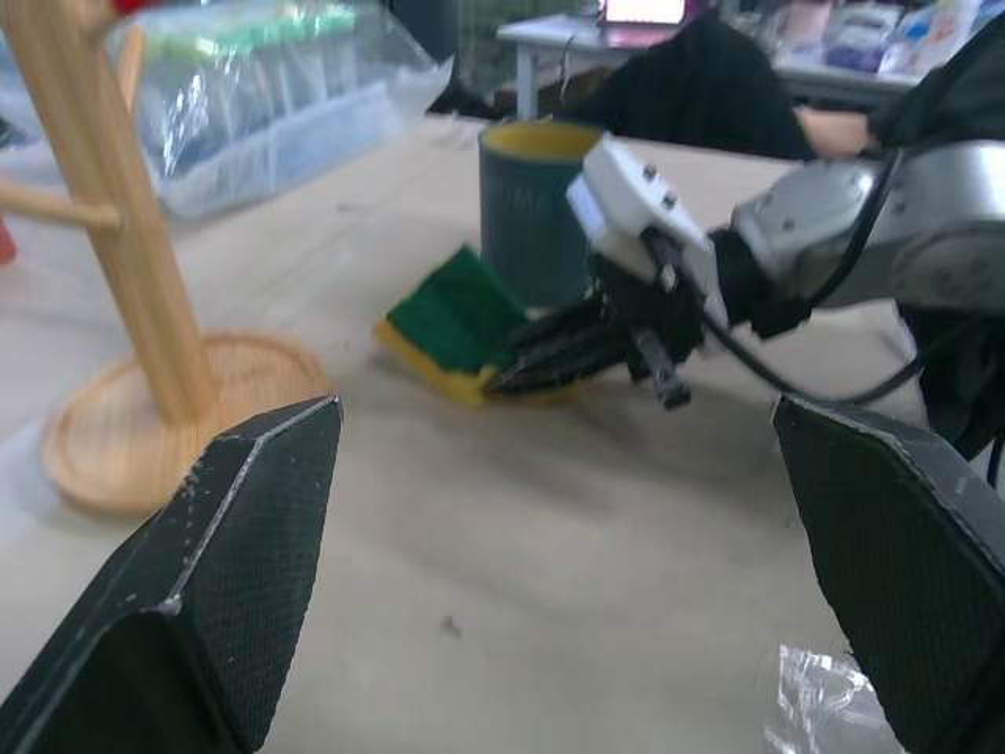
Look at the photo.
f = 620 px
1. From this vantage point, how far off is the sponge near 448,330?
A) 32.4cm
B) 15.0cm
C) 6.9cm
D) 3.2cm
A
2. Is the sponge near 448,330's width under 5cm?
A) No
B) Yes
A
